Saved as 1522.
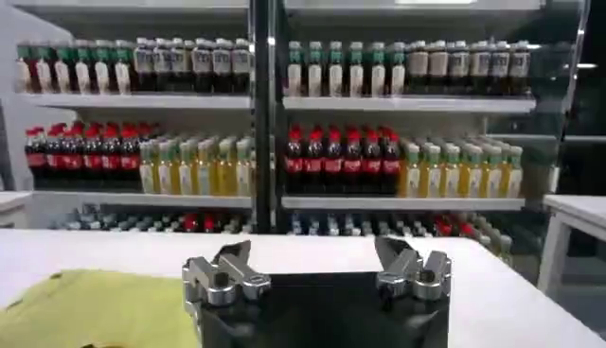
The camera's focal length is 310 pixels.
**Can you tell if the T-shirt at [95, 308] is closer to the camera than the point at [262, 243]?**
Yes.

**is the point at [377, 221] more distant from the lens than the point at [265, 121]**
Yes.

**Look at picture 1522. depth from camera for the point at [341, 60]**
About 112.6cm.

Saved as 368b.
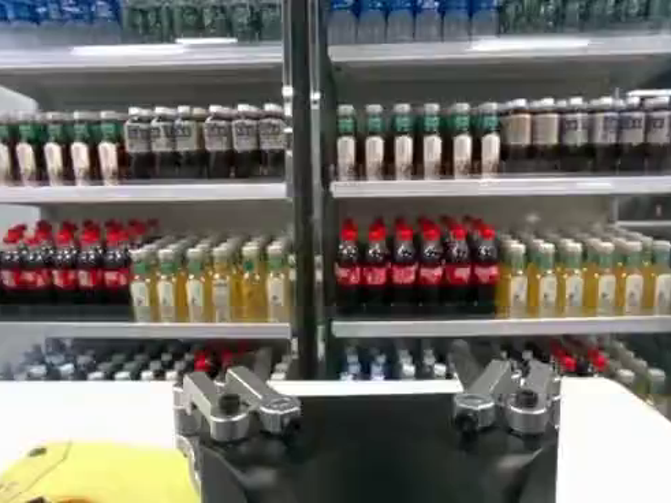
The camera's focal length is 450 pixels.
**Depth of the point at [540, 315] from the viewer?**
About 115.7cm.

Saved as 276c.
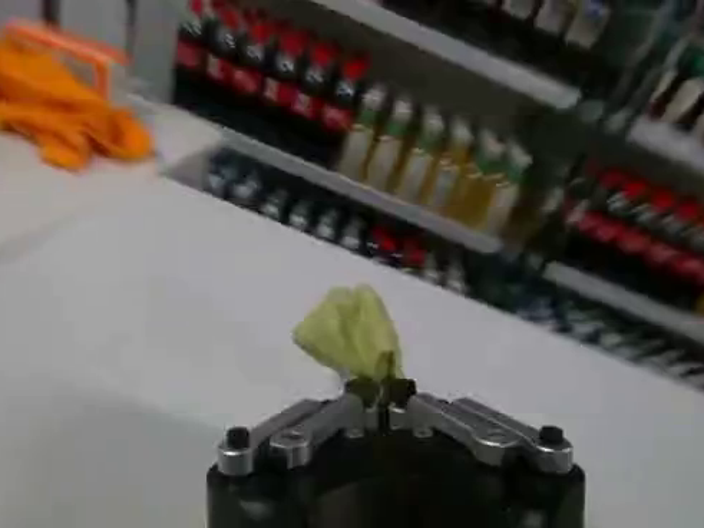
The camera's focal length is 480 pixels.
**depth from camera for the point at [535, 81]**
About 99.9cm.

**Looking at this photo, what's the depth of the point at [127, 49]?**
About 96.8cm.

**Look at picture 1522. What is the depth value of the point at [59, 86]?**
About 115.5cm.

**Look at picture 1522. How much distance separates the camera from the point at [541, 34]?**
About 111.1cm.

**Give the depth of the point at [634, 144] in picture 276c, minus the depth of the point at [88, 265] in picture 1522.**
76.9cm.

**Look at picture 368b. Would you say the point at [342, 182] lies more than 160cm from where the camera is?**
No.

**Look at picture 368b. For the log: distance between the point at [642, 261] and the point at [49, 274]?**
About 157.0cm.

